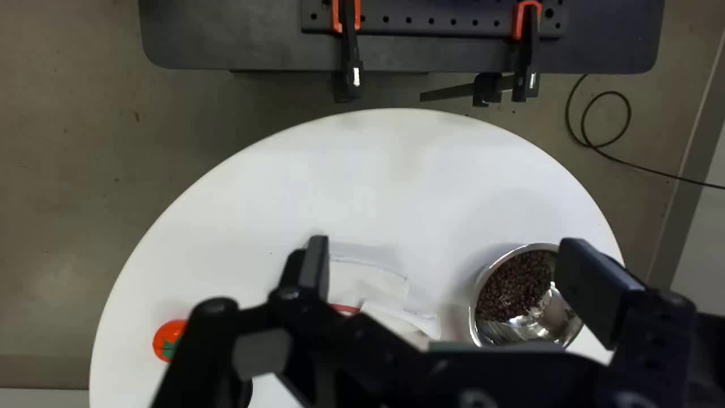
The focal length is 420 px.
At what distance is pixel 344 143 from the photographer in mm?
595

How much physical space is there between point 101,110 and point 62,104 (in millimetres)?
111

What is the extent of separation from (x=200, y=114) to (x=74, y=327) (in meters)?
0.88

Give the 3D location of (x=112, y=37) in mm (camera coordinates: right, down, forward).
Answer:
(-771, -518, 1283)

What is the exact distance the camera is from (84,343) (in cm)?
148.6

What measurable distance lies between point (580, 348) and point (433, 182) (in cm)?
41.5

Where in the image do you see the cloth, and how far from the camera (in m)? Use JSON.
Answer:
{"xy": [365, 284], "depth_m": 0.626}

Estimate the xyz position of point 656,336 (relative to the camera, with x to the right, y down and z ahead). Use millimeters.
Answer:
(66, 30, 94)

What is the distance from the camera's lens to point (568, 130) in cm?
154.2

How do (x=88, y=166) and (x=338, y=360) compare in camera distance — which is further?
(x=88, y=166)

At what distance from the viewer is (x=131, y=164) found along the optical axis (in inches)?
53.89

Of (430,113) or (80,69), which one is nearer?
(430,113)

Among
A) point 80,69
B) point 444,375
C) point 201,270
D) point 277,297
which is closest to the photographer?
point 444,375

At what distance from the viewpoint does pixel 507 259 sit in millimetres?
607

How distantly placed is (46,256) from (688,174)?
236.2 cm

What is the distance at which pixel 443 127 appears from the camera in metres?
0.62

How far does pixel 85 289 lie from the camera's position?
1.44 m

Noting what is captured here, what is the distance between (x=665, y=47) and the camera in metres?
1.53
